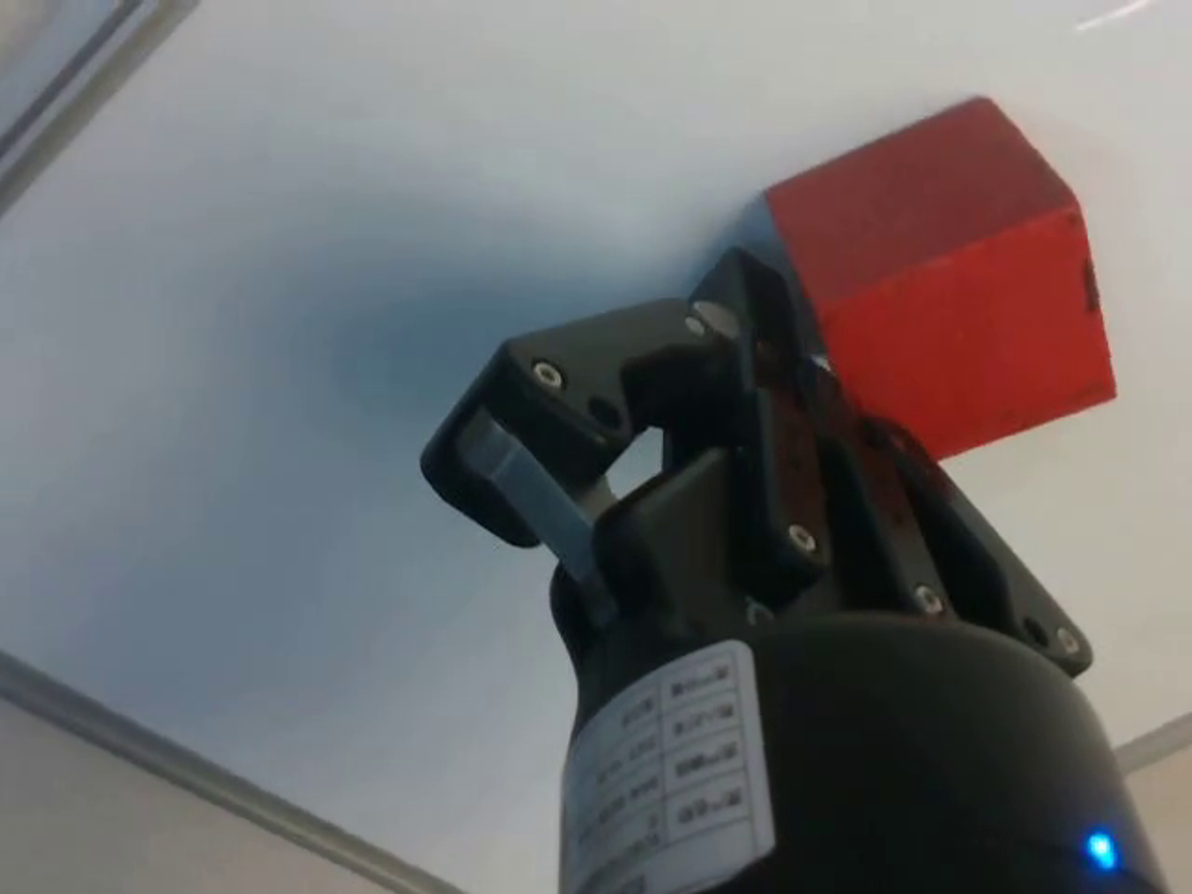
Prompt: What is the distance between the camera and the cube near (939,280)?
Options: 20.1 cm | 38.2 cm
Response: 20.1 cm

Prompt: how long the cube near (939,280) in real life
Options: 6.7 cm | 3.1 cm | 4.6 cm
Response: 6.7 cm

